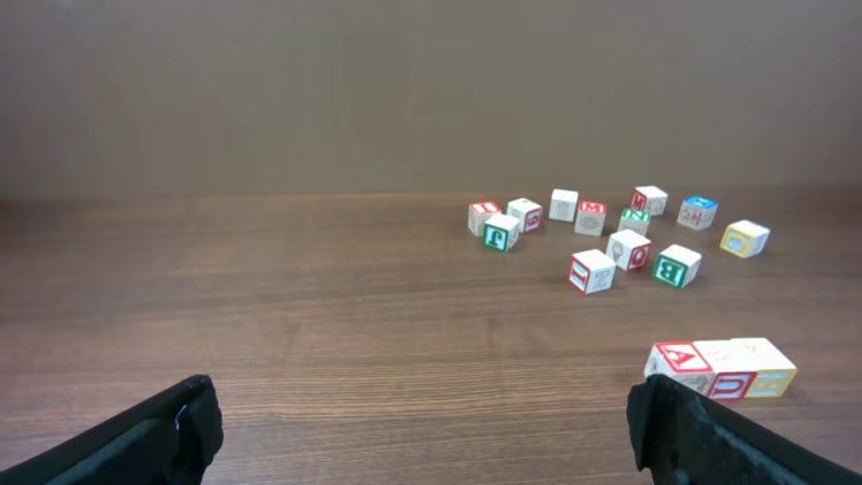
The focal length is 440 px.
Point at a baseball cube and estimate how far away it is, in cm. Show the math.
Pixel: (590, 268)
Edge pixels: (569, 271), (613, 271)
Span in pixels = 613 - 569 = 44 px
Actual span ≈ 4.1 cm
Depth = focal length · actual span / span in pixels = 440 · 4.1 / 44 = 41.0 cm
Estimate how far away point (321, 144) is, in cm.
59.1
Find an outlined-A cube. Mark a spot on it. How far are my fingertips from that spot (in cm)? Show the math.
Where the fingertips would meet: pixel (427, 398), depth ≈ 9.5 cm
Outlined-A cube: pixel (629, 247), depth ≈ 44.5 cm
Ahead = object depth - fingertip depth = 44.5 - 9.5 = 35.0 cm
Right of the fingertips ≈ 20.3 cm
Down from the fingertips ≈ -3.0 cm
Total distance = √(ahead² + right² + down²) = √(35.0² + 20.3² + (-3.0)²) = 40.6 cm
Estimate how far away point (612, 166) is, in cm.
63.6
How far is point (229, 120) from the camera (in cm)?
56.8
